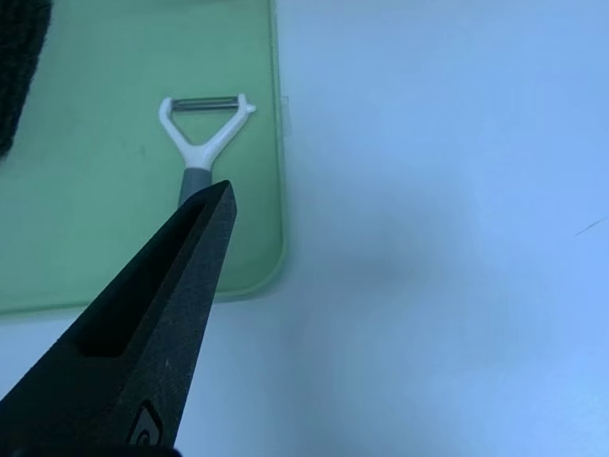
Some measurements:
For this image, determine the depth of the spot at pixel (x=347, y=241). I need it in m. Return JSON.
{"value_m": 0.348}
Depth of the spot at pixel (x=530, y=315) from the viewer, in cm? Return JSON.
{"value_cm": 30.8}
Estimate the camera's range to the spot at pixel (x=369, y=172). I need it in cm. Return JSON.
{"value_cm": 35.3}
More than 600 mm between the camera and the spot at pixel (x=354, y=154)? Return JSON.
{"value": false}
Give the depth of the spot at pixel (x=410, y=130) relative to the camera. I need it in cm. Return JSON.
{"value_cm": 35.2}
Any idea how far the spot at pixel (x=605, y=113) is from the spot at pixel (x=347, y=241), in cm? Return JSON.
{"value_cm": 19.3}
